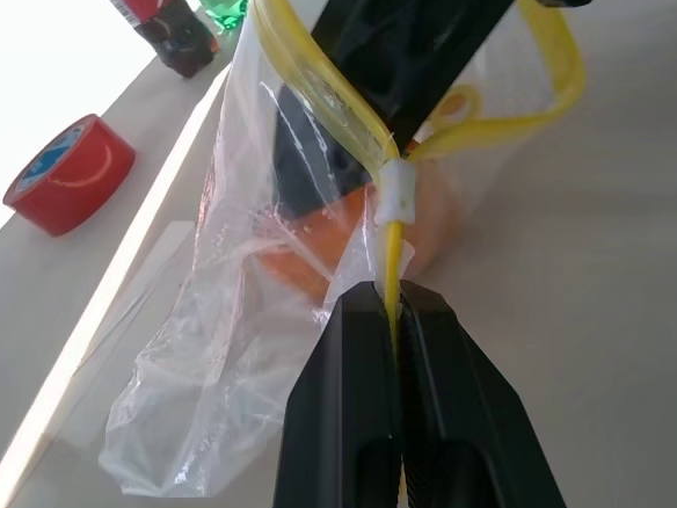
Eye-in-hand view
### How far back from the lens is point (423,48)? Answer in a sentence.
It's roughly 3.2 in from the lens.

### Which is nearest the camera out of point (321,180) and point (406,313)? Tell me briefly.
Point (406,313), by the look of it.

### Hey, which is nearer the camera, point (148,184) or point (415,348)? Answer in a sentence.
That would be point (415,348).

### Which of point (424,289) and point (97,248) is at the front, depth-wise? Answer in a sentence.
Point (424,289) is nearer.

